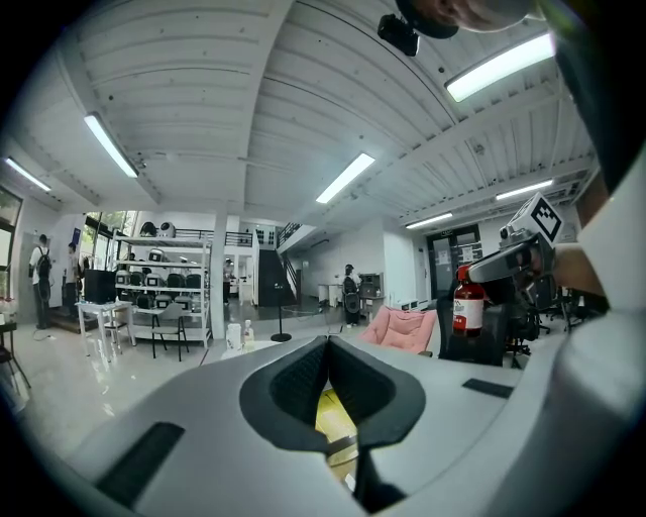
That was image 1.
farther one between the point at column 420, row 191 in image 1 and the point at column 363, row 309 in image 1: the point at column 363, row 309 in image 1
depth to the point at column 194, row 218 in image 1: 19.0 feet
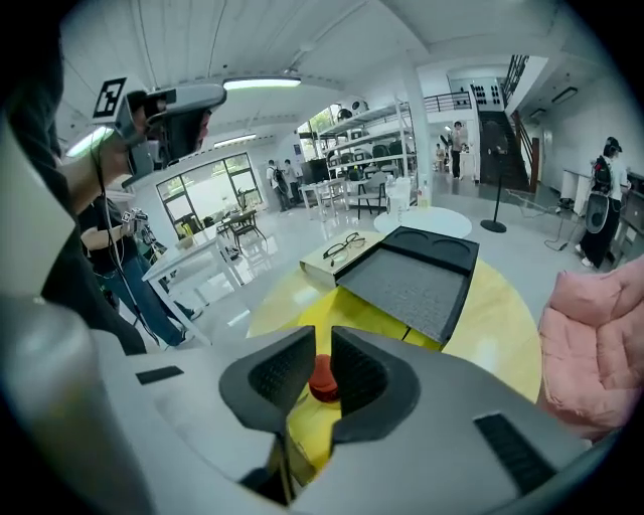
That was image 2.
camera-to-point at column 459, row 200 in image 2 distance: 6.9 feet
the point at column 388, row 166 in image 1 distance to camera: 6.8 feet
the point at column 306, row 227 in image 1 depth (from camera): 15.1 feet
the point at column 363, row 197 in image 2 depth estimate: 8.3 feet
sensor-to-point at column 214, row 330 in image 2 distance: 4.4 feet
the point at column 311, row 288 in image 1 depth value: 20.1 feet
